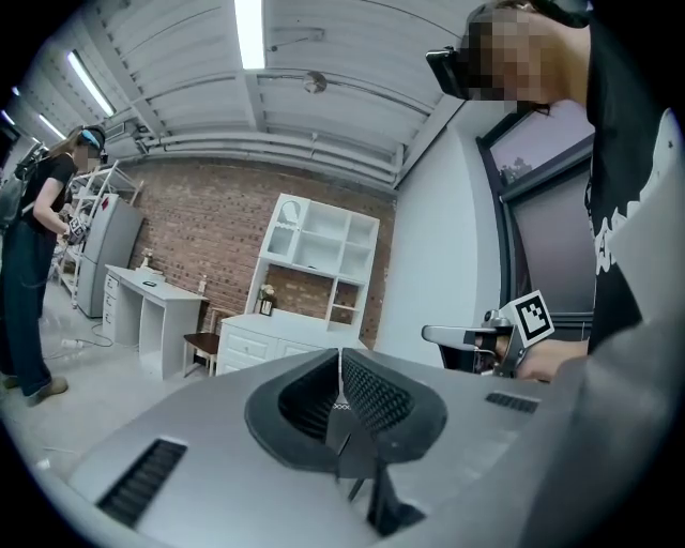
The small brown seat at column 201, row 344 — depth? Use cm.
104.8 centimetres

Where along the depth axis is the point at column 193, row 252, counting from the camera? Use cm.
142.3 centimetres

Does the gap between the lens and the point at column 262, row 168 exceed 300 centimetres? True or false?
false

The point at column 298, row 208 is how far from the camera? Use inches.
55.3 inches

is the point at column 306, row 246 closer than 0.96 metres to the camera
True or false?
false

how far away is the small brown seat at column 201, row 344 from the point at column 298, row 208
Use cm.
148.4 centimetres

